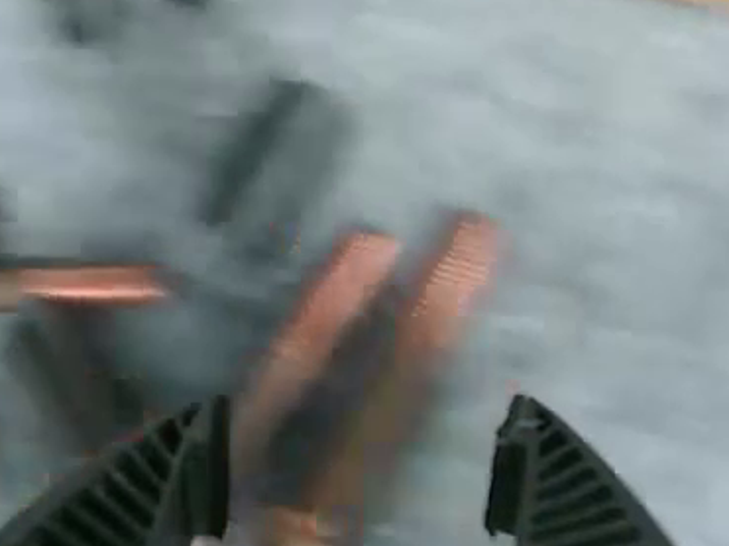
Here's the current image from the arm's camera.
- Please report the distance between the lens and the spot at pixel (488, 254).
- 16.8 centimetres or so.
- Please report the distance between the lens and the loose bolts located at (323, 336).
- 16.7 centimetres or so.
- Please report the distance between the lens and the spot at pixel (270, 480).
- 16.8 centimetres or so.
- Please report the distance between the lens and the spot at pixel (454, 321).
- 16.7 centimetres or so.
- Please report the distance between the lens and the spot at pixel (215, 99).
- 18.8 centimetres or so.
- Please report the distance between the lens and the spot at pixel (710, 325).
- 15.9 centimetres or so.
